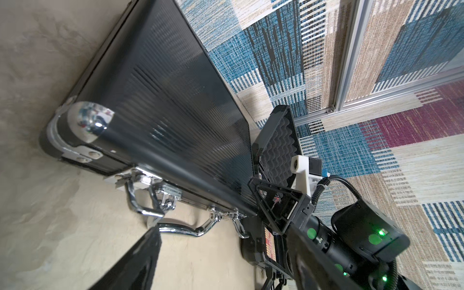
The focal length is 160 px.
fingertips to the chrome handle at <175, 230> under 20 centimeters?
yep
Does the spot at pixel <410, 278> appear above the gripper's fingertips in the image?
nope
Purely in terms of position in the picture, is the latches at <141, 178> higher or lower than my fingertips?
higher
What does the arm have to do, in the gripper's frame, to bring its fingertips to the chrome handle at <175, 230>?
left by 5.6 centimeters; down by 8.3 centimeters; forward by 6.2 centimeters
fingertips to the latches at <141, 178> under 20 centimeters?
yep
